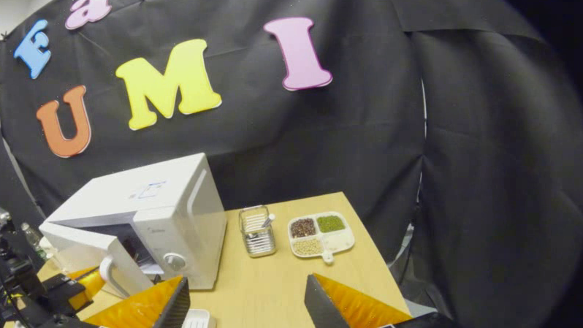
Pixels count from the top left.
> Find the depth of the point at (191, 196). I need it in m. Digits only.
0.43
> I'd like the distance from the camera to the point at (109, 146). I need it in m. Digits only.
0.71
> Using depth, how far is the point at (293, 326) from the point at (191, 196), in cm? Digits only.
35
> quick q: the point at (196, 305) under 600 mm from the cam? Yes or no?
Yes.
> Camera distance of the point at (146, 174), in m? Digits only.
0.51
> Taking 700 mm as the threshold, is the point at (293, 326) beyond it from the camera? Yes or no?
No.
